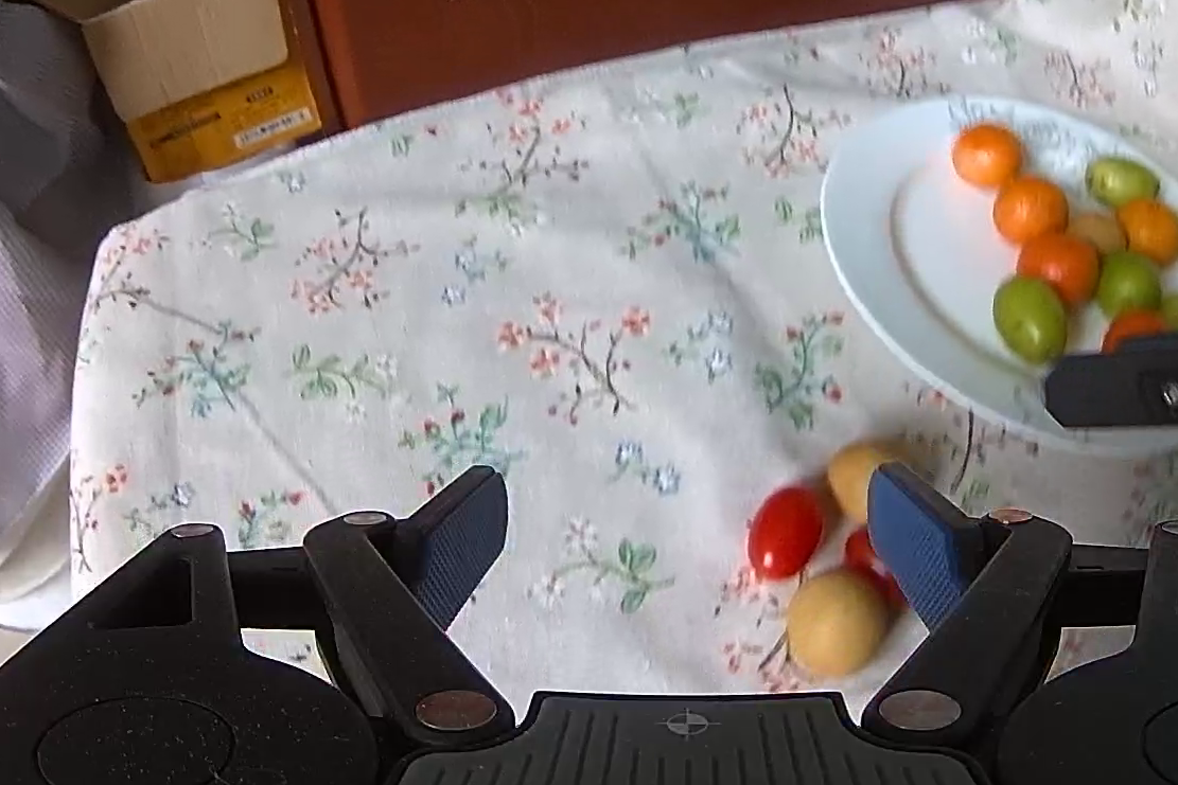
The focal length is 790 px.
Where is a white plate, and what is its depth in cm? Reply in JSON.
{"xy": [920, 257], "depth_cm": 30.6}
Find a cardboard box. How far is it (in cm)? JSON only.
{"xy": [201, 75], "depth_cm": 38.9}
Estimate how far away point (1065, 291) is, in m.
0.277
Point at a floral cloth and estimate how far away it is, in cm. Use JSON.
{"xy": [567, 281], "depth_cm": 29.7}
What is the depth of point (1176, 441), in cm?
24.3
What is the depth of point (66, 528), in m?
0.424
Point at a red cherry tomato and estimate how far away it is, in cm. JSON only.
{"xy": [785, 530], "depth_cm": 21.7}
